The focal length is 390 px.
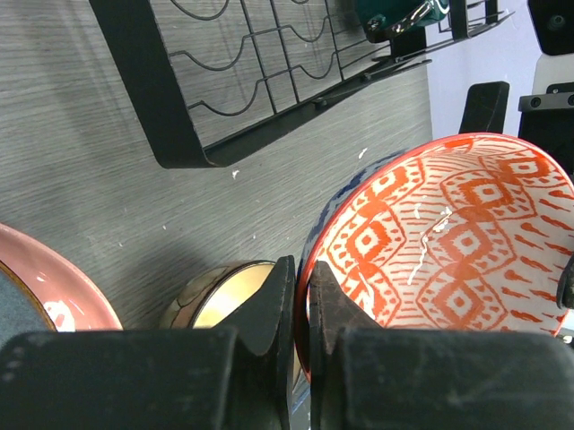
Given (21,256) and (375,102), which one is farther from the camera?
(375,102)

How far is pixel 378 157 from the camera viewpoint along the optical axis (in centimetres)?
55.3

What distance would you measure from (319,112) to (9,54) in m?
0.208

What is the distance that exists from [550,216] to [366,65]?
0.368m

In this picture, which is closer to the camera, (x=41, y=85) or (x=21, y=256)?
(x=21, y=256)

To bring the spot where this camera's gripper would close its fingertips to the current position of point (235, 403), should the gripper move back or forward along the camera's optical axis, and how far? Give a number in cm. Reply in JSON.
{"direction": "back", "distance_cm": 11.1}

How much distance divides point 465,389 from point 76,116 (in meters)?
0.262

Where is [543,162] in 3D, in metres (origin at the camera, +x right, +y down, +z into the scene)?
(0.089, -0.018, 0.129)

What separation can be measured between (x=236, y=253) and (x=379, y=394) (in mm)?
320

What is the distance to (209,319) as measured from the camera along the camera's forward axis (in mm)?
239

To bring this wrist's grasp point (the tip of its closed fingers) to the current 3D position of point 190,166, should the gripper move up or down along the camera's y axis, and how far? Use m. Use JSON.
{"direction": "up", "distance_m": 0.049}

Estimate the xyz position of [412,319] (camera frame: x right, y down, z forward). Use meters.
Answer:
(0.058, 0.048, 0.175)

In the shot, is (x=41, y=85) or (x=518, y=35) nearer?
(x=41, y=85)

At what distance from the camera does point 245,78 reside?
1.032 feet

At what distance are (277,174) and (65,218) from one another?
19.7 cm

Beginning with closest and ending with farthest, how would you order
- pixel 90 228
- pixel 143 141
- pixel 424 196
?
pixel 424 196, pixel 90 228, pixel 143 141

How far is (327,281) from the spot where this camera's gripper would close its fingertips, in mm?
39

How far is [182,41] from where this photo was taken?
27.5 cm

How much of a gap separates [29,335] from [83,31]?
0.259 metres

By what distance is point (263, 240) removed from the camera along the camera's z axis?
372 millimetres

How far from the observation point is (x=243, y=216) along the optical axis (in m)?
0.350

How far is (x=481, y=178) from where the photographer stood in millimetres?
148

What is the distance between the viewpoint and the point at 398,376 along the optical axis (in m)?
0.031

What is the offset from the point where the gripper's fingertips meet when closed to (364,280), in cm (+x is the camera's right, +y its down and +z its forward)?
(3.0, 1.0, 2.0)

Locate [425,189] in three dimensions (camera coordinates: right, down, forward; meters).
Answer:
(0.059, -0.011, 0.161)

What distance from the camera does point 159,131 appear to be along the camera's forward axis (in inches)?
9.39

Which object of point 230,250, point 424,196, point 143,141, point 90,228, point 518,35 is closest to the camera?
point 424,196
